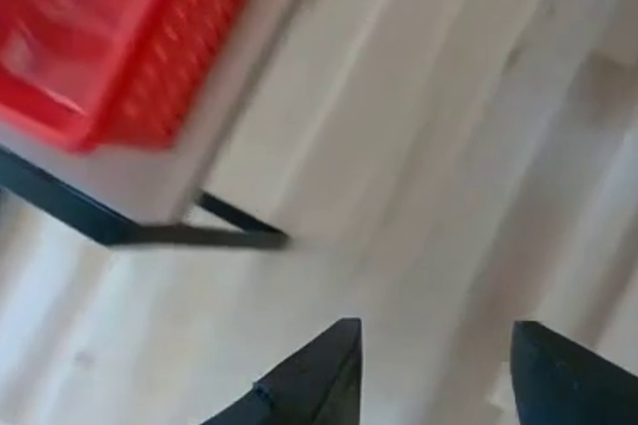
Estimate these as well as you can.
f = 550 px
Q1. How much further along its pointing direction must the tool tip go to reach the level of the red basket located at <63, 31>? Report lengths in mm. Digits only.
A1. 153

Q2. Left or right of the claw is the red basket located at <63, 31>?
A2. left

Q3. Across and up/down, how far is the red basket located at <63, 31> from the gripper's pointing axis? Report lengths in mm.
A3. 152 to the left, 64 up

